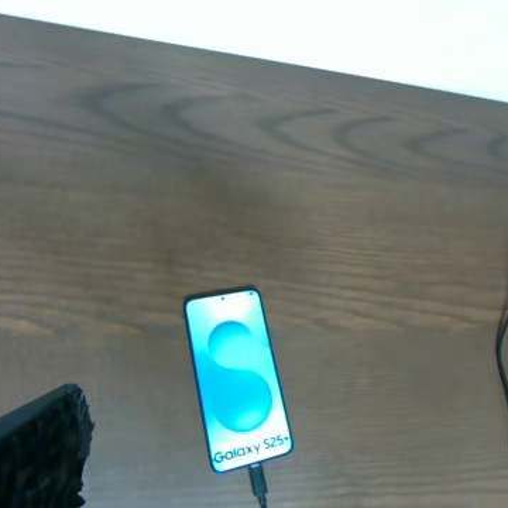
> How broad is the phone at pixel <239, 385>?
7.3 cm
